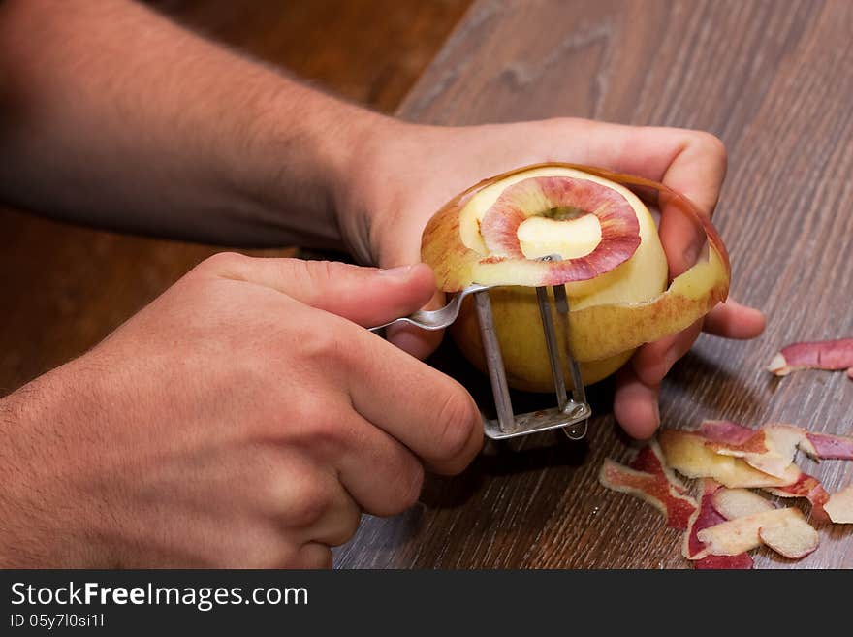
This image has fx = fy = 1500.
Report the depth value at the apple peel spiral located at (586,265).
The apple peel spiral located at (586,265) appears at a camera distance of 48 centimeters.
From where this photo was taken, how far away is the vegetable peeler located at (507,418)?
The distance between the lens and the vegetable peeler located at (507,418) is 49 centimeters.
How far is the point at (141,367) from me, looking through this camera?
The image puts the point at (141,367) at a depth of 46 centimeters.
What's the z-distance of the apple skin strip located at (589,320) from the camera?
The apple skin strip located at (589,320) is at a depth of 50 centimeters.
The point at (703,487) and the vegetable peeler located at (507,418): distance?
The real-world distance between the point at (703,487) and the vegetable peeler located at (507,418) is approximately 9 centimeters.
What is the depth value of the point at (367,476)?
Measured from the camera, the point at (367,476) is 47 centimeters away.
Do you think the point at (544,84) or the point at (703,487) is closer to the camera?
Depth-wise, of the point at (544,84) and the point at (703,487), the nearer is the point at (703,487).
